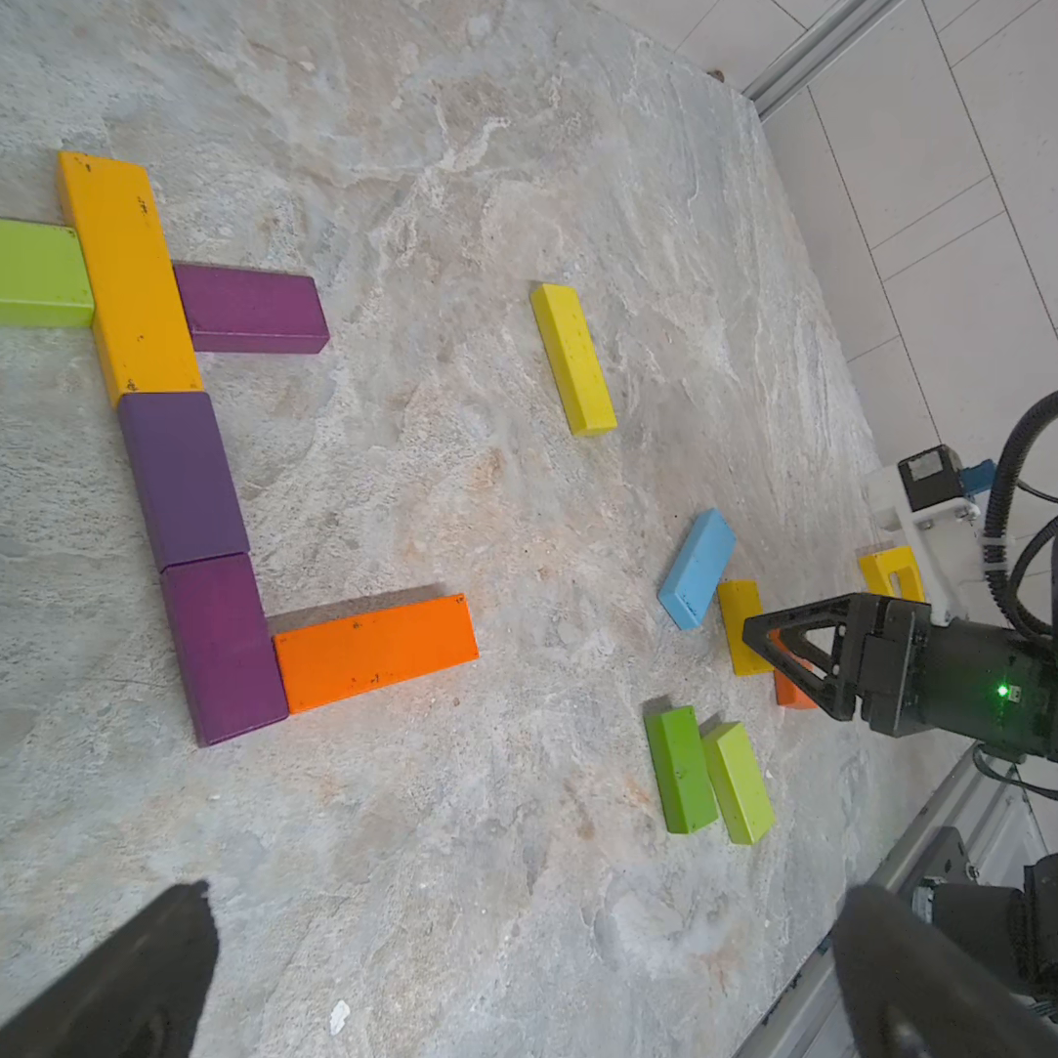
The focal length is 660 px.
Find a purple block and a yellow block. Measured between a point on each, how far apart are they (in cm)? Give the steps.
Purple block: pixel (253, 312), depth ≈ 26.6 cm
Yellow block: pixel (148, 360), depth ≈ 23.4 cm
Offset in the image plane ≈ 3.5 cm
Depth offset = 26.6 − 23.4 = 3.2 cm
Total distance = √(offset in the image plane² + depth offset²) = √(3.5² + 3.2²) = 4.7 cm
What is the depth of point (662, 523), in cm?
42.1
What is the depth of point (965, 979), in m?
0.07
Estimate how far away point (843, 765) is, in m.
0.48
